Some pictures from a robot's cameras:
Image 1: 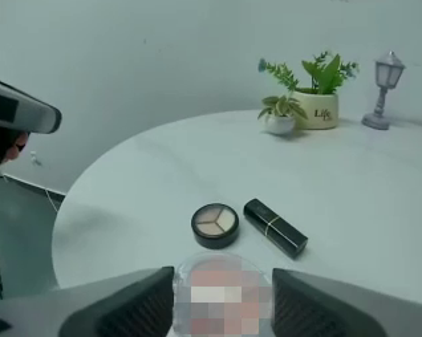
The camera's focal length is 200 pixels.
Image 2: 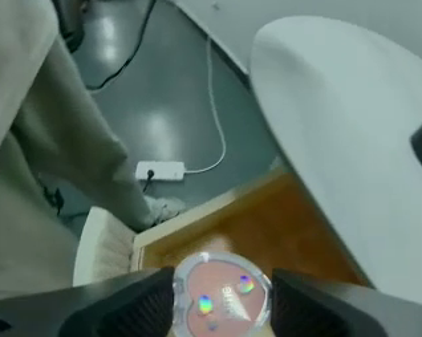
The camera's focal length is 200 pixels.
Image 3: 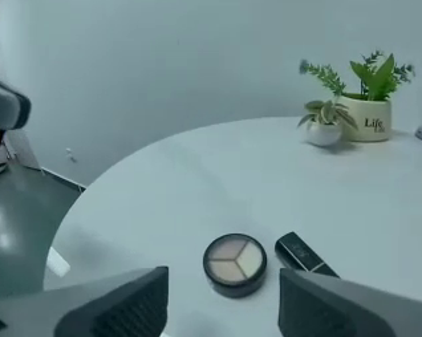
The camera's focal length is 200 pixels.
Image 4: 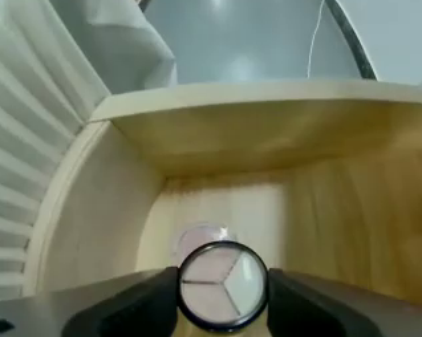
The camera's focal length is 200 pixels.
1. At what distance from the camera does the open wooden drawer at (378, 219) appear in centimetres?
Somewhere near 14.7 centimeters.
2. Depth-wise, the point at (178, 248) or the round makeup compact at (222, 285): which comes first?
The nearer one is the round makeup compact at (222, 285).
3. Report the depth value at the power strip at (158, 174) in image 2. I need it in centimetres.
Its depth is about 100.3 centimeters.
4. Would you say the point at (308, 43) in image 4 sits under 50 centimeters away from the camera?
Nope.
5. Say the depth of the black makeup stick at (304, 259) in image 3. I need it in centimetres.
It's about 13.0 centimeters away.
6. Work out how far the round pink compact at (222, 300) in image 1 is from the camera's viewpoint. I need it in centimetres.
Roughly 9.4 centimeters from the viewpoint.
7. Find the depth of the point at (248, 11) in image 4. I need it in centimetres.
I'd estimate 115.1 centimeters.
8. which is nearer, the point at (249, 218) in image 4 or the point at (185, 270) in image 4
The point at (185, 270) in image 4 is the nearer one.
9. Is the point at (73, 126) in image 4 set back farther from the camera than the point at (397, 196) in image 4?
Nope.
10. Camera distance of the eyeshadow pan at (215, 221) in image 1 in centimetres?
Maybe 20.5 centimeters.
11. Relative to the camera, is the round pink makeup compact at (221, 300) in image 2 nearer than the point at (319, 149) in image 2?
Yep.
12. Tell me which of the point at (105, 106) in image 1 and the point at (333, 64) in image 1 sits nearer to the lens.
Should be the point at (333, 64) in image 1.
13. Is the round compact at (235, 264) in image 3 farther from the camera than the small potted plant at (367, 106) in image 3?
Nope.
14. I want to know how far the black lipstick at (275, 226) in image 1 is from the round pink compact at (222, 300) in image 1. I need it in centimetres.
approx 10.9 centimeters
